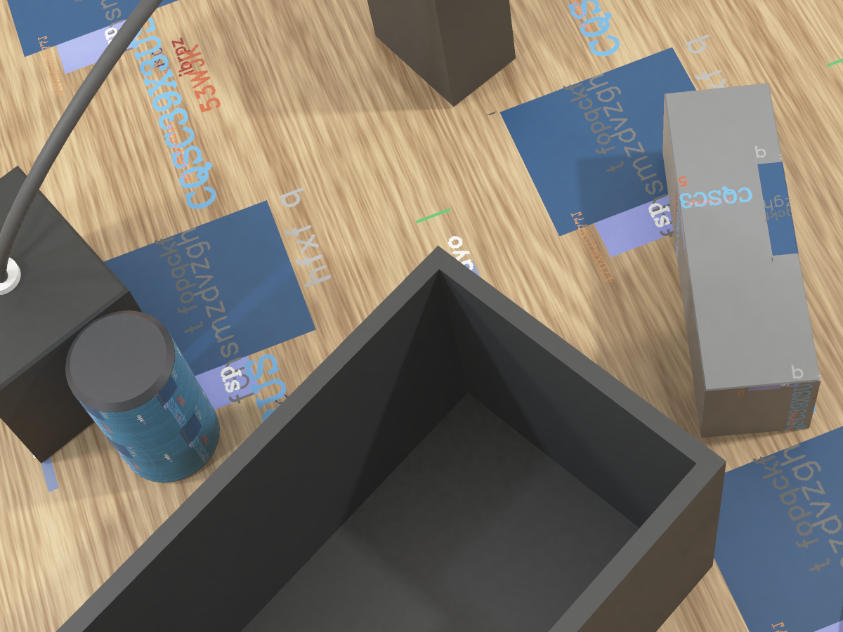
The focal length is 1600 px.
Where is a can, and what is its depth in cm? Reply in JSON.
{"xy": [142, 395], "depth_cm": 92.6}
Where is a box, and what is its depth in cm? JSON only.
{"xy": [738, 262], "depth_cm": 97.3}
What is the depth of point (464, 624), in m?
0.963
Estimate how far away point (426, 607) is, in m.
0.971
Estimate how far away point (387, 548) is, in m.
0.991
